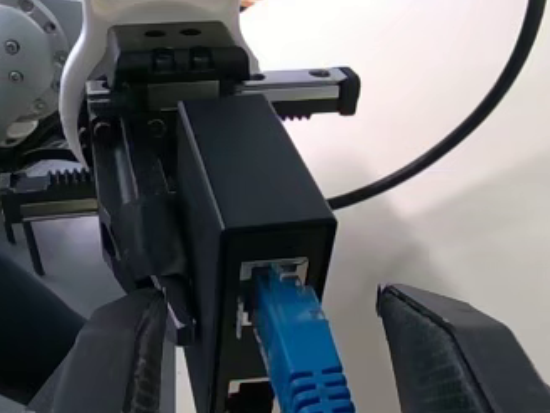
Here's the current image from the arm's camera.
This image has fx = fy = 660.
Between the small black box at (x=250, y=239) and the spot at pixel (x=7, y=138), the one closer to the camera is the small black box at (x=250, y=239).
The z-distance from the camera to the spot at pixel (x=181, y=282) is 136 mm.
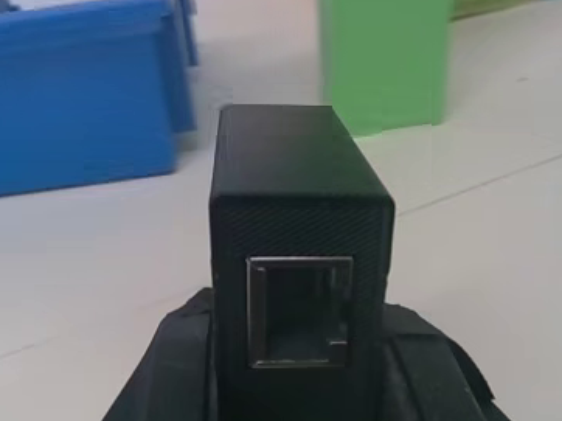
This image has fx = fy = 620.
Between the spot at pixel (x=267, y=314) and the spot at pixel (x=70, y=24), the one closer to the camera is the spot at pixel (x=267, y=314).
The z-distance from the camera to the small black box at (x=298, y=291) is 69 mm.
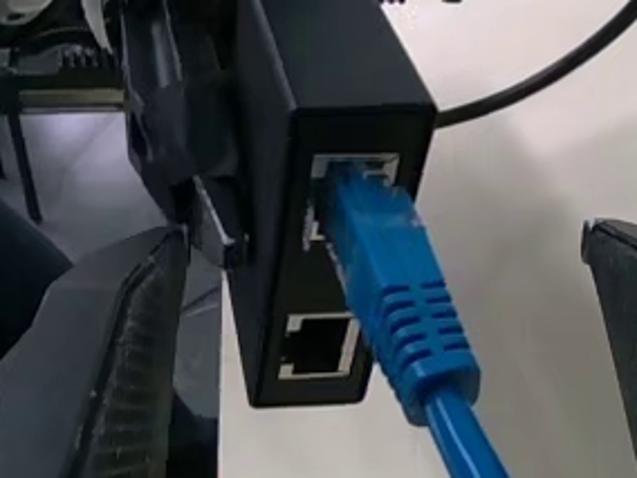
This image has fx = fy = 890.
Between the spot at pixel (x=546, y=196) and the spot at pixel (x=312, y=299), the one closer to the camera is the spot at pixel (x=312, y=299).
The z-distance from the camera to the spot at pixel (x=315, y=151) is 125 mm.
